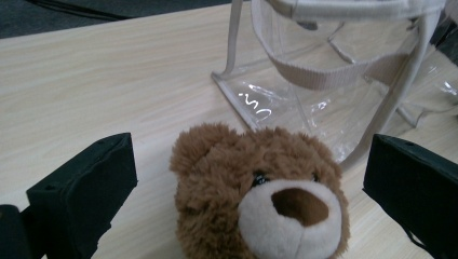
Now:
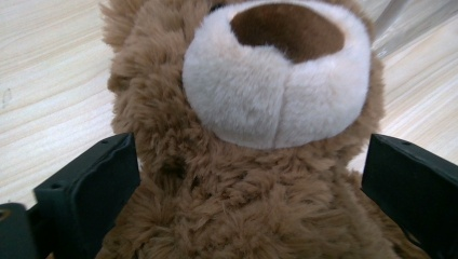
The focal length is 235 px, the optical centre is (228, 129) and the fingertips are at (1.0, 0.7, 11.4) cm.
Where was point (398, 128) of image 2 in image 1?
[358, 231]
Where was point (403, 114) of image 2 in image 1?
[360, 219]
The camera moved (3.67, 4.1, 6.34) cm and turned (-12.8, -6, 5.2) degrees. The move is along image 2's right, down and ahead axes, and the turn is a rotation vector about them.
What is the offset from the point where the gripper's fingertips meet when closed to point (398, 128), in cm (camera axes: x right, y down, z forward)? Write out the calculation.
In image 1: (358, 231)
Lens distortion: small
Corrected for the turn = (358, 231) rotated by (12.8, 6, -5.2) degrees = (389, 165)
Disparity in y = 165 - 128 = 37 px
Pixels from centre = 165 - 129 = 36 px
Depth = (focal length * move down - pixels from centre * move ahead) / disparity = (235 * 4.1 - 36 * 6.34) / 37 = (963.5 - 228.24) / 37 = 735.26 / 37 = 19.9 cm
Right of the camera = (x - centre x) * depth / focal length = (398 - 228) * 19.9 / 235 = 14.4 cm
Down from the camera = (y - centre y) * depth / focal length = (128 - 129) * 19.9 / 235 = -0.1 cm
From the fingertips = (right, down, depth) - fingertips = (14.4, -0.1, 19.9) - (1.0, 0.7, 11.4) = (13.4, -0.8, 8.5) cm
Between the fingers? no
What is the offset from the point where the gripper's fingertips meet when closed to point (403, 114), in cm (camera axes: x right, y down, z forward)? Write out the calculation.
In image 1: (360, 219)
Lens distortion: small
Corrected for the turn = (360, 219) rotated by (12.8, 6, -5.2) degrees = (392, 153)
Disparity in y = 153 - 114 = 39 px
Pixels from centre = 153 - 129 = 24 px
Depth = (focal length * move down - pixels from centre * move ahead) / disparity = (235 * 4.1 - 24 * 6.34) / 39 = (963.5 - 152.16) / 39 = 811.34 / 39 = 20.8 cm
Right of the camera = (x - centre x) * depth / focal length = (403 - 228) * 20.8 / 235 = 15.5 cm
Down from the camera = (y - centre y) * depth / focal length = (114 - 129) * 20.8 / 235 = -1.3 cm
From the fingertips = (right, down, depth) - fingertips = (15.5, -1.3, 20.8) - (1.0, 0.7, 11.4) = (14.5, -2.0, 9.4) cm
Between the fingers? no
